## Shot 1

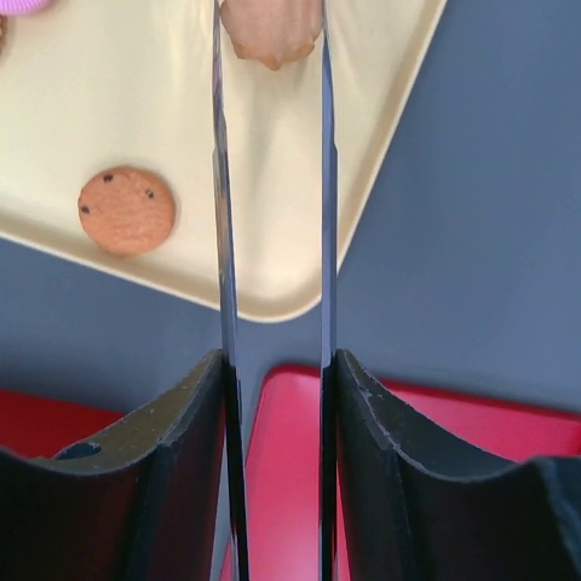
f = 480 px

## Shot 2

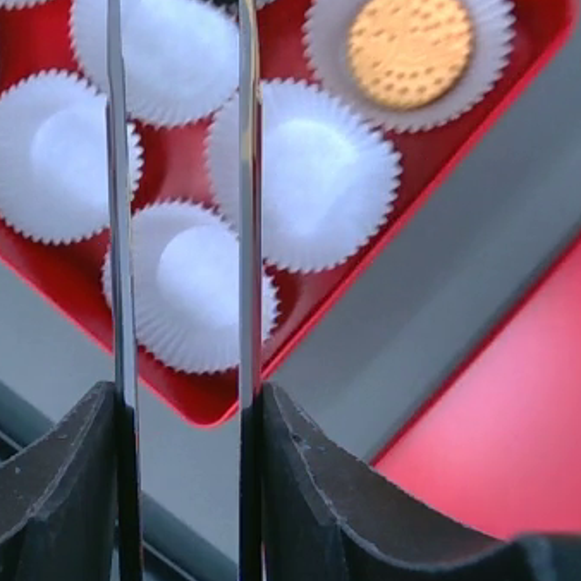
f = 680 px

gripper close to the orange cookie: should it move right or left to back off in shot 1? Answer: Right
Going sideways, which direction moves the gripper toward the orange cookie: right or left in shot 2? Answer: Right
